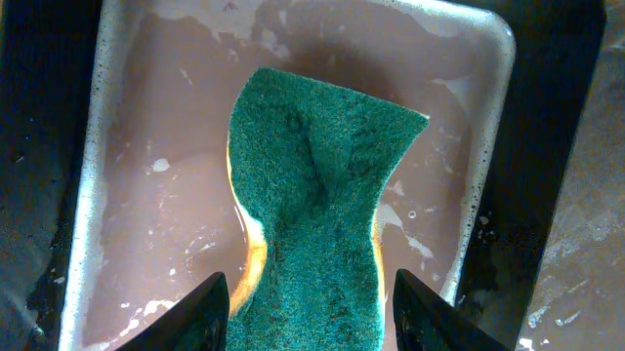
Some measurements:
Query: Estimate how much forward motion is left before the fingertips draw level with the green sponge @ (322, 137). Give it in centimetres. A rough figure will do.
Result: 3 centimeters
Query: I need to point straight at the green sponge @ (322, 137). How much left/right, how much up/down?
(A) 0 centimeters right, then 4 centimeters up
(B) 0 centimeters right, then 4 centimeters down
Result: A
